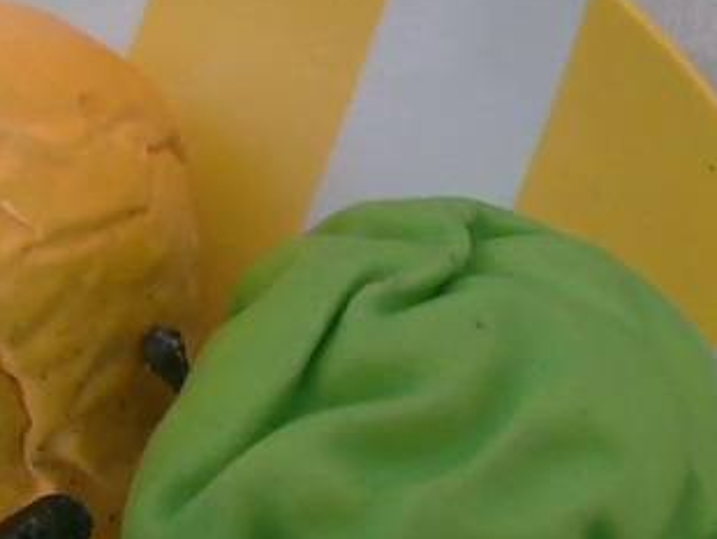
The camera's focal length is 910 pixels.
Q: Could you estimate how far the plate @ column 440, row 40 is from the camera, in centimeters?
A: 13 centimeters
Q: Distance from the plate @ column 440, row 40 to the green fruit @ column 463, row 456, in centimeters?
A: 8 centimeters
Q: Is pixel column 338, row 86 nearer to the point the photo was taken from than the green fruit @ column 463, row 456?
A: No
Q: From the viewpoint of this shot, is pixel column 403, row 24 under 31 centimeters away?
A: Yes
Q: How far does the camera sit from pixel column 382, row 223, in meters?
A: 0.10 meters
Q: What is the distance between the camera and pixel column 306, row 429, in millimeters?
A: 79 millimeters
